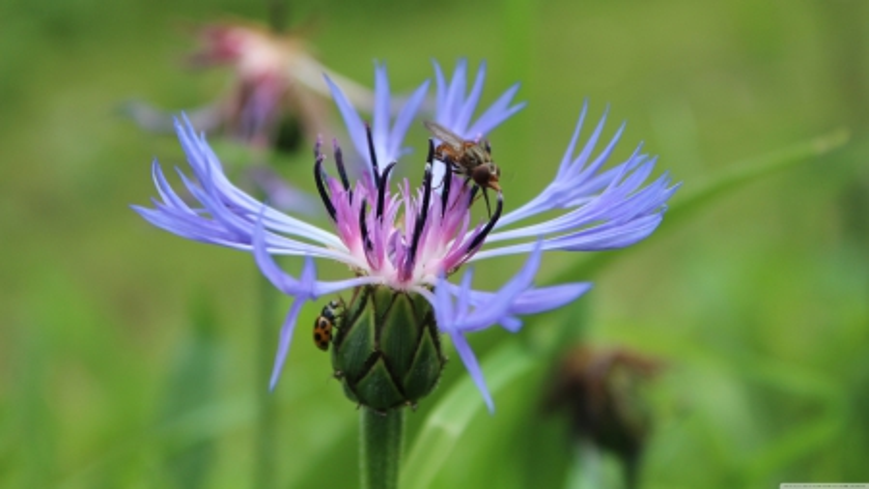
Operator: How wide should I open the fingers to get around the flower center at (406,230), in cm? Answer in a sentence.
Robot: A grasp on the flower center at (406,230) requires a jaw opening of about 1.8 centimeters.
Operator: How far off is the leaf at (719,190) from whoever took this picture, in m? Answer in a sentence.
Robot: The z-distance from the camera to the leaf at (719,190) is 0.207 meters.
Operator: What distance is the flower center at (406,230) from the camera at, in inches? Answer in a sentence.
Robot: The range from the camera to the flower center at (406,230) is 7.0 inches.
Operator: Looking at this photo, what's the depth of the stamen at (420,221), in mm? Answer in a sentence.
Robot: Measured from the camera, the stamen at (420,221) is 171 millimeters away.
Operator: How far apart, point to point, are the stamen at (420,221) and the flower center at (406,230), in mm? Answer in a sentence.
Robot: Measured in 3D, the distance from the stamen at (420,221) to the flower center at (406,230) is 7 millimeters.
